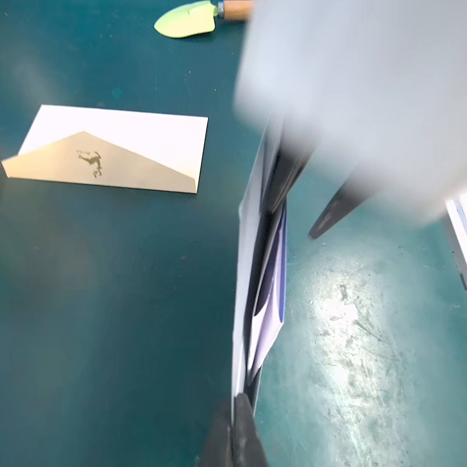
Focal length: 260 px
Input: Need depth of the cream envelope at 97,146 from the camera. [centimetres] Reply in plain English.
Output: The z-distance from the camera to the cream envelope at 97,146 is 29 centimetres.
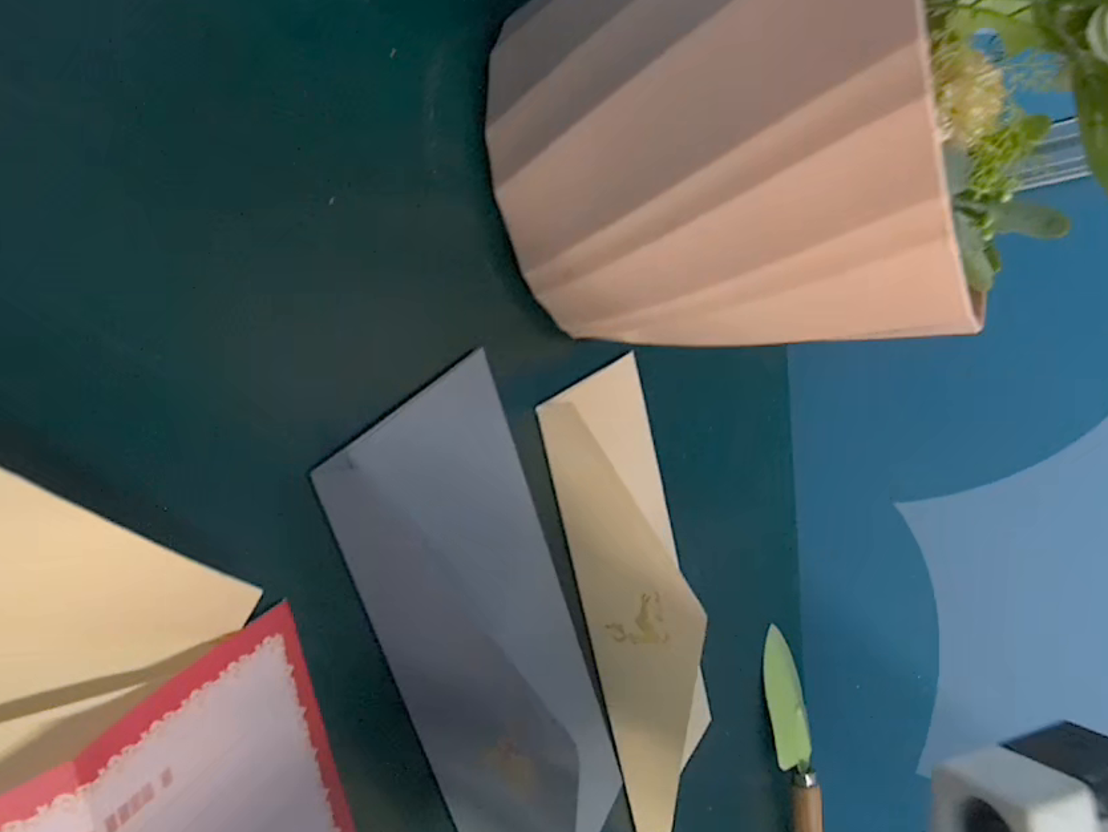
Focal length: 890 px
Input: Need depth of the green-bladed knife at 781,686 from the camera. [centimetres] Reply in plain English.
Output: The z-distance from the camera to the green-bladed knife at 781,686 is 65 centimetres.
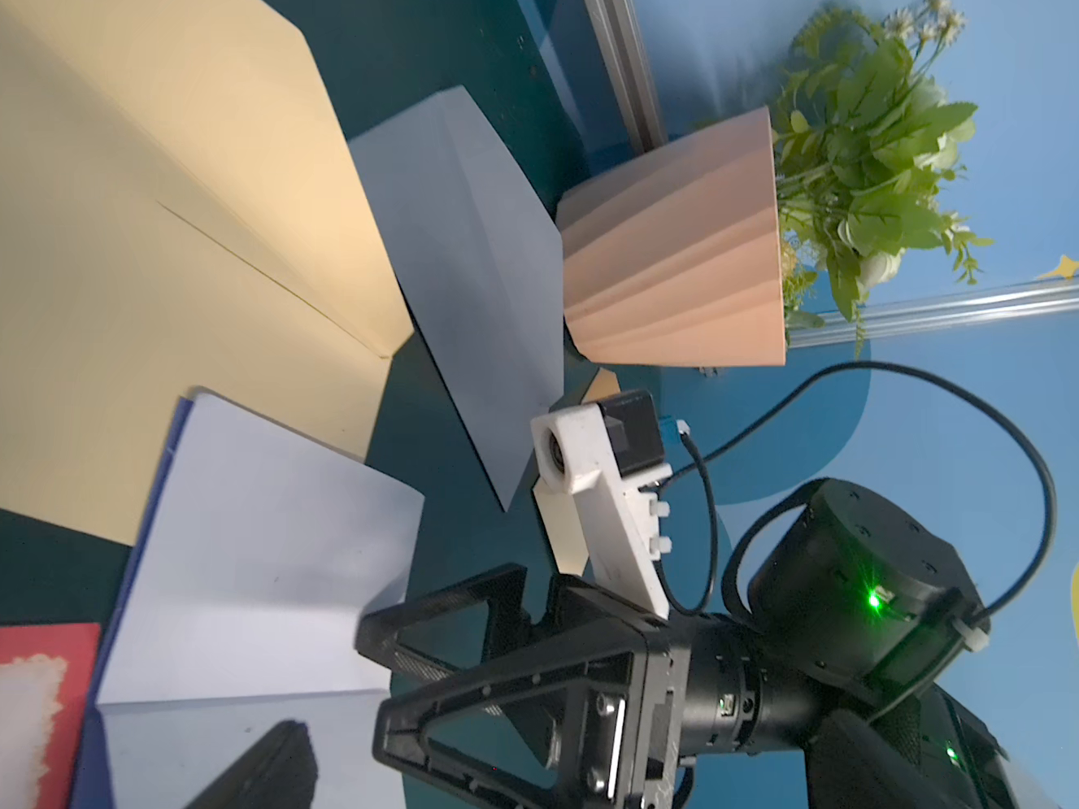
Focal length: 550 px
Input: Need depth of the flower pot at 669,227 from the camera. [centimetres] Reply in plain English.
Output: The z-distance from the camera to the flower pot at 669,227 is 40 centimetres.
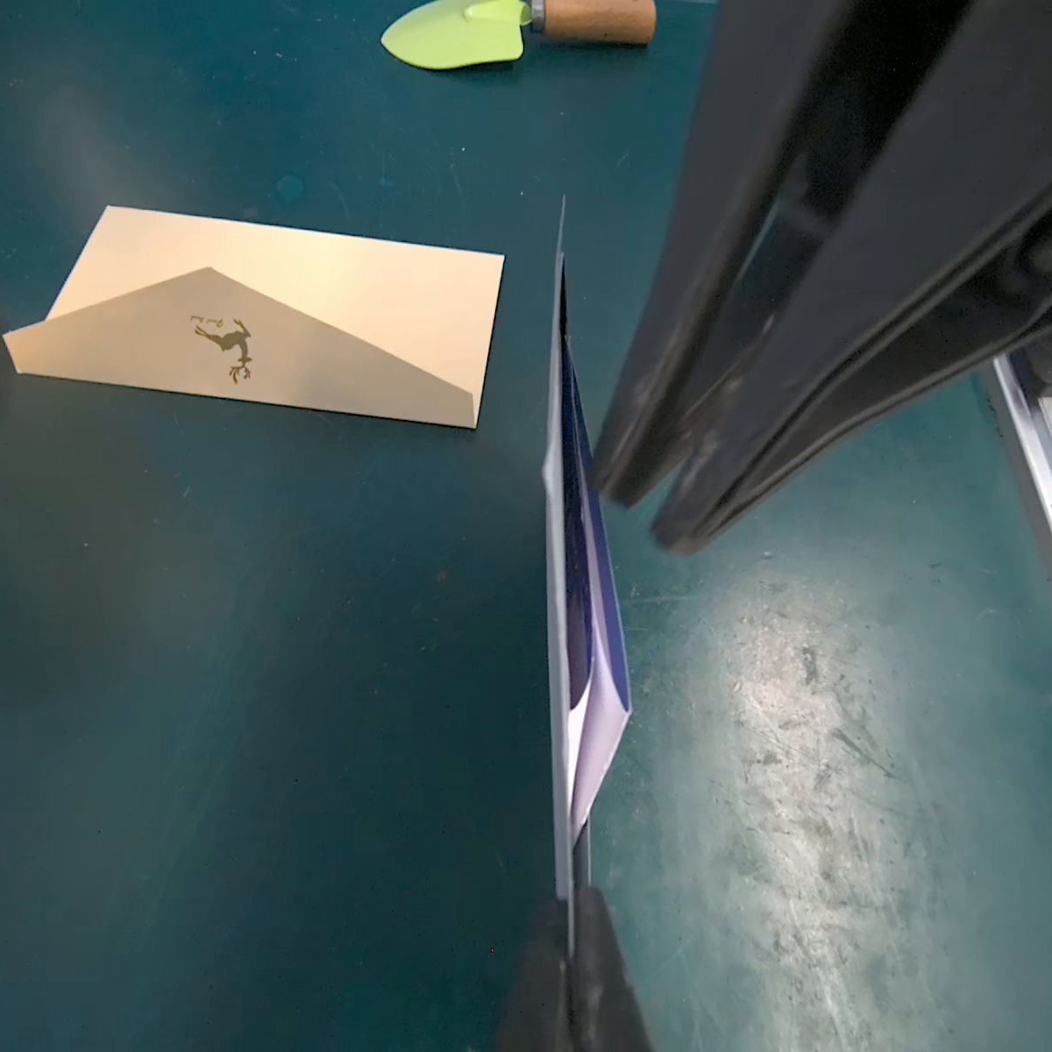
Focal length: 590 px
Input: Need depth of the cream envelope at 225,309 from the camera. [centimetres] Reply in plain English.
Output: The z-distance from the camera to the cream envelope at 225,309 is 26 centimetres.
